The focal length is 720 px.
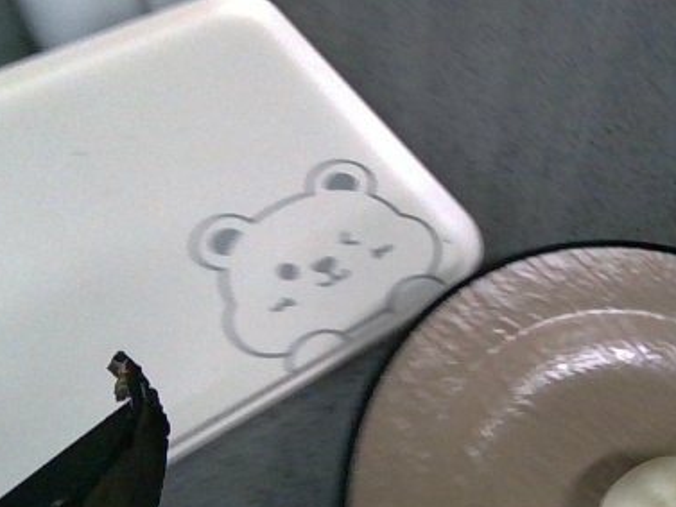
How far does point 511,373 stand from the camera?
0.280 metres

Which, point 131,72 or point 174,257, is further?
point 131,72

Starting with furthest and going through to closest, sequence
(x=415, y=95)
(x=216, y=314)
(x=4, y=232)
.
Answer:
(x=415, y=95), (x=4, y=232), (x=216, y=314)

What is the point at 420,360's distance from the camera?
269 mm

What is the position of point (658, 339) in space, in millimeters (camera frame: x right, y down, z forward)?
(133, 35, 285)

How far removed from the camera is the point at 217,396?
1.033 feet

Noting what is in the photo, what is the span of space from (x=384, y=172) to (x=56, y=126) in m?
0.195

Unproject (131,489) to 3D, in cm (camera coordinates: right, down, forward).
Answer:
(-2.5, 2.9, 8.9)

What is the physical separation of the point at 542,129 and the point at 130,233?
9.18 inches

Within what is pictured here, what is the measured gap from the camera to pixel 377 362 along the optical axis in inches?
12.61

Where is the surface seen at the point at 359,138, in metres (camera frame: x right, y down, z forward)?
(0.013, -0.064, 0.405)

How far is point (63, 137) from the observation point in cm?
42.5

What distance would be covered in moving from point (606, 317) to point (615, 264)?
23 mm

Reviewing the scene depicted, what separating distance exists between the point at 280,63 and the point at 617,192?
218 mm

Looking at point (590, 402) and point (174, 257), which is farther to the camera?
point (174, 257)

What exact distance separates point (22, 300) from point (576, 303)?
260 millimetres

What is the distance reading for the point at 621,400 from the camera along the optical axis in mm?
278

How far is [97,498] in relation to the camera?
8.0 cm

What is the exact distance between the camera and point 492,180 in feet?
1.257

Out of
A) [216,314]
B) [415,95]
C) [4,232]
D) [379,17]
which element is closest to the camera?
[216,314]

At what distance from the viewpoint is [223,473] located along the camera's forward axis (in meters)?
0.293

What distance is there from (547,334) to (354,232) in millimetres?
120

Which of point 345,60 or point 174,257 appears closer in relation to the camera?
point 174,257
